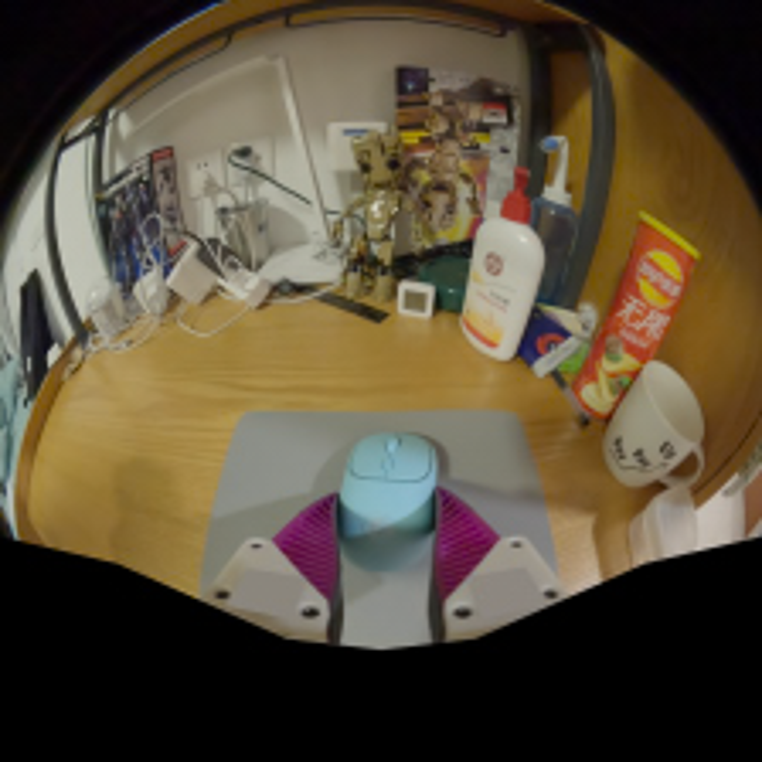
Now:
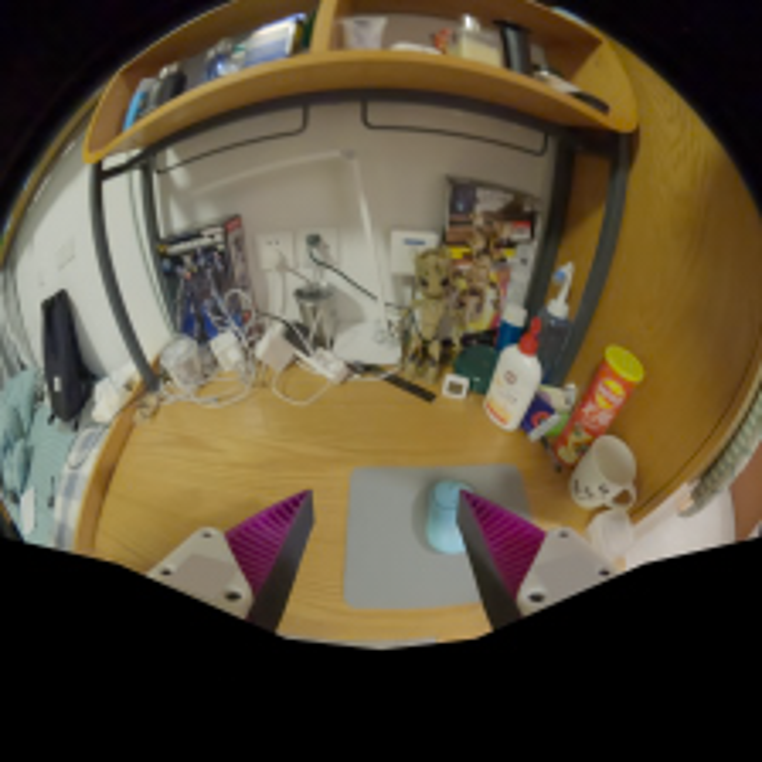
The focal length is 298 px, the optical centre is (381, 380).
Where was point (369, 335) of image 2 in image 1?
[309, 254]
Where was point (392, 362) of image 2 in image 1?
[332, 278]
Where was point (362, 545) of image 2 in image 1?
[232, 539]
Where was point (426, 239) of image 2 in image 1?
[371, 127]
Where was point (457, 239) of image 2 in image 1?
[410, 122]
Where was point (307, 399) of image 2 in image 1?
[216, 330]
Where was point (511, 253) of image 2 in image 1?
[486, 138]
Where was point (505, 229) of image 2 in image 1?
[472, 111]
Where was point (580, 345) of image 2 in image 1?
[593, 247]
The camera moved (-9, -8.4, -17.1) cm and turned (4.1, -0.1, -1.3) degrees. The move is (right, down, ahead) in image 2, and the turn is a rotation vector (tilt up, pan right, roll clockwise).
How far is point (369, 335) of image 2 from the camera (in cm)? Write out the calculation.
Match in image 1: (309, 254)
Lens distortion: too large to triangulate
Depth: about 65.4 cm
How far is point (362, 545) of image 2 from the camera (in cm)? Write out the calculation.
Match in image 1: (232, 539)
Lens distortion: too large to triangulate
Depth: about 34.1 cm
